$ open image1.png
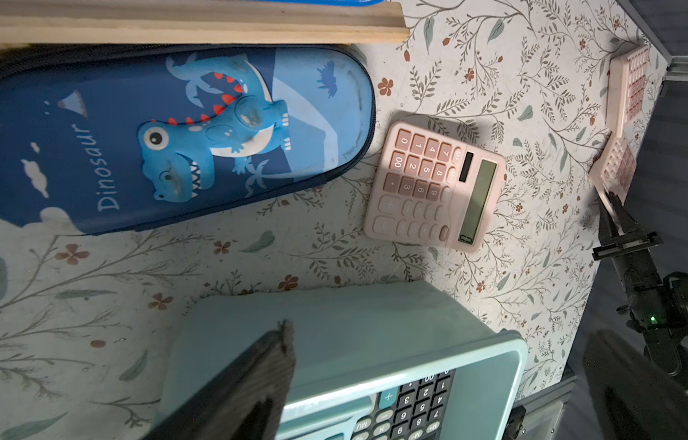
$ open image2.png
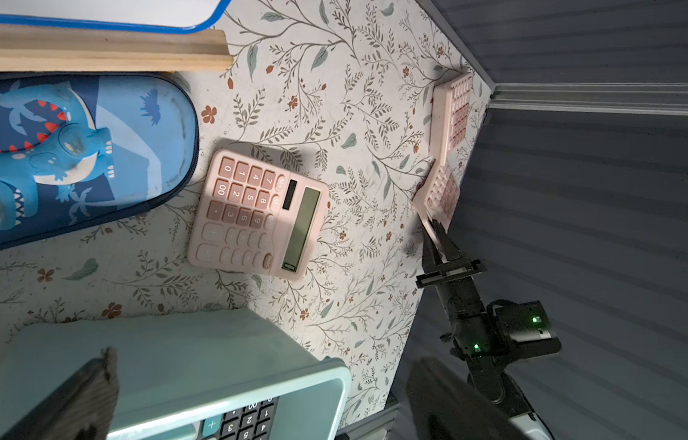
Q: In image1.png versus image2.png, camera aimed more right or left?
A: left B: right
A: A
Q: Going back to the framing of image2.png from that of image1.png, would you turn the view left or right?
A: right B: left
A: A
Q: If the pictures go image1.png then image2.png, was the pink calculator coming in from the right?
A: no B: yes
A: B
